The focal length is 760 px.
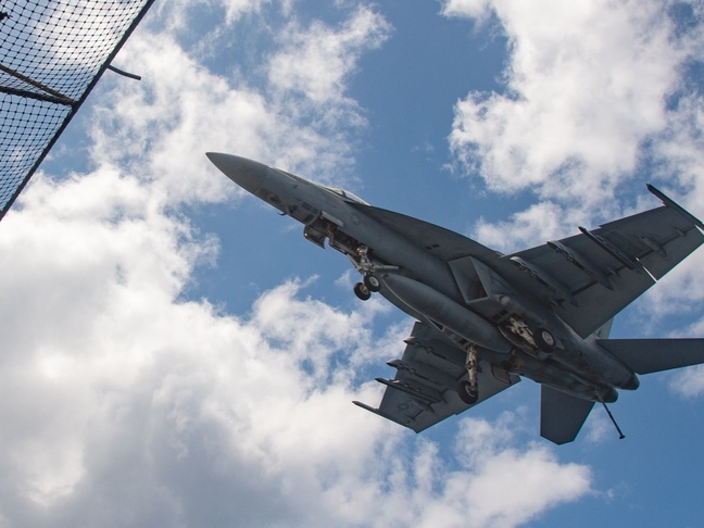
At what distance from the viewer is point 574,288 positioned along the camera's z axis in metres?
24.7

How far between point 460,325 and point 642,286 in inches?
245

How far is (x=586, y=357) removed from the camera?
986 inches

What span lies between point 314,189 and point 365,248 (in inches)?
90.4

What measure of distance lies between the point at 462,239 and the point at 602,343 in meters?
6.71

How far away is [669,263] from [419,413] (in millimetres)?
11354

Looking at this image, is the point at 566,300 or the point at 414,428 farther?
the point at 414,428

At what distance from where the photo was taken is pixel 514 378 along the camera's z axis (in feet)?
94.0

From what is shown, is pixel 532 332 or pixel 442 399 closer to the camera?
pixel 532 332

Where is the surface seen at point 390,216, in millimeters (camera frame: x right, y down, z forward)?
(1181, -1434, 23041)

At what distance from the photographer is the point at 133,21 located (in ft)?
23.5

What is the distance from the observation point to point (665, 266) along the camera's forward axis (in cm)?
2406

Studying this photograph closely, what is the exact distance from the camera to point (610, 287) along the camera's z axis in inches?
940

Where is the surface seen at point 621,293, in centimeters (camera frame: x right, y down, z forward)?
(866, 96, 2444)

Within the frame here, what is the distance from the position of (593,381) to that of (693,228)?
610cm

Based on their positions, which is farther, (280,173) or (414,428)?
(414,428)

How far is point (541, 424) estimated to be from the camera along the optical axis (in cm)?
2967

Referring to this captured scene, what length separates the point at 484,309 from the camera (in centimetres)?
2364

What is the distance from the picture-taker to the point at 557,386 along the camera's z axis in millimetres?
26007

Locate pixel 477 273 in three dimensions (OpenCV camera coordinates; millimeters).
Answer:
(3893, 287, 23528)

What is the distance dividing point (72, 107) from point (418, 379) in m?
22.9
